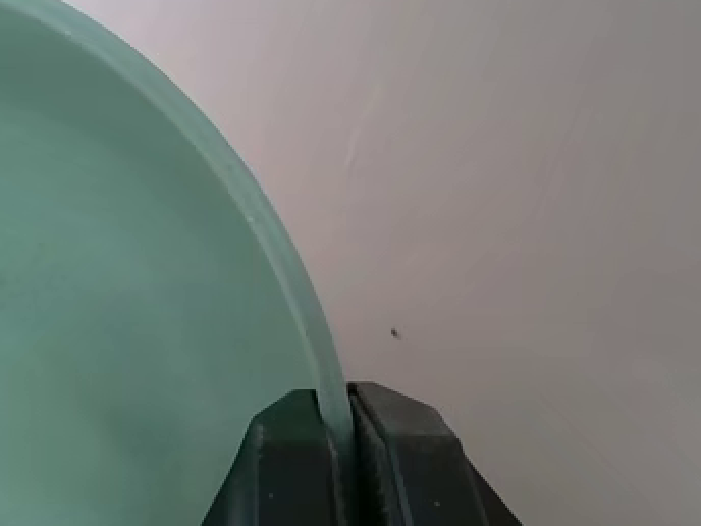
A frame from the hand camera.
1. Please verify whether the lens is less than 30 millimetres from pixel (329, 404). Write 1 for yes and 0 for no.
0
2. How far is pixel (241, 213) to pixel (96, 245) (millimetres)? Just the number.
39
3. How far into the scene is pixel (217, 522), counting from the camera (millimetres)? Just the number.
67
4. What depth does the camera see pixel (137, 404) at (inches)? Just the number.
4.7
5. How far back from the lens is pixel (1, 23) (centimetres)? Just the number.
8.6
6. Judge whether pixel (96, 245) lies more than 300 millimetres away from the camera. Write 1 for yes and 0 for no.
0
